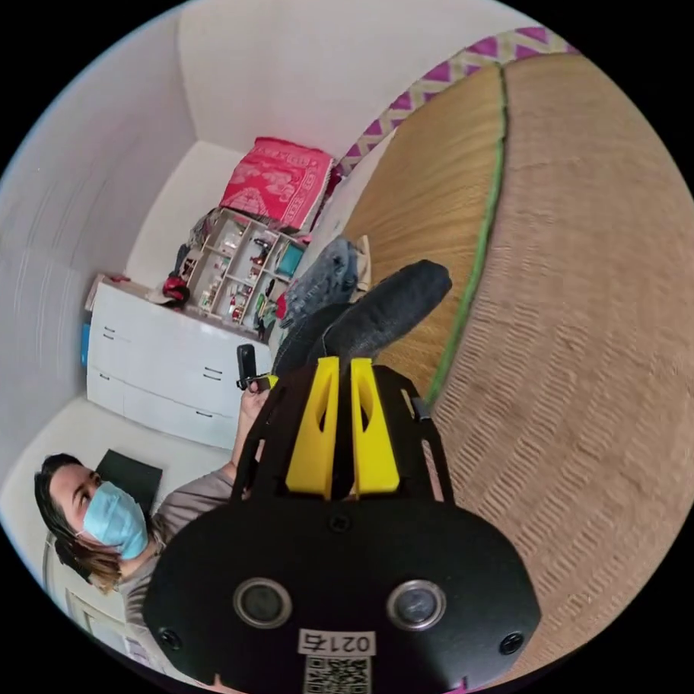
[request] Figure out the depth difference between the point @ column 245, row 275 and the closer white dresser @ column 154, row 366
[reply] 0.69 m.
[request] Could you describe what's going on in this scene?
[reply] A gripper with yellow fingers is pointed at dark folded fabric lying on a bed-like surface covered with woven mats. A person in a face mask is at the lower left, holding up a black and yellow device. Behind them are a white chest of drawers, a divided organizer full of small items, and a bright pink-red patterned cloth.
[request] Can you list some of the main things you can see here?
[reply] Person, drawers, divided organizer, clothes, woven mats, gripper
[request] Give the depth of the surface at column 421, row 333 relative to the camera.
[reply] 0.38 m.
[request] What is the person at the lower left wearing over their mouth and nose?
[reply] A light blue face mask
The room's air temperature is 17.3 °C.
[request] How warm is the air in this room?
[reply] The air in the room is 17.3 °C.
[request] The grey garment @ column 325, row 278 and the surface at column 176, row 410: which is further from the camera?
[reply] The surface at column 176, row 410.
[request] how far is it the point @ column 245, row 275 to the grey garment @ column 325, row 278
[reply] 2.14 m.
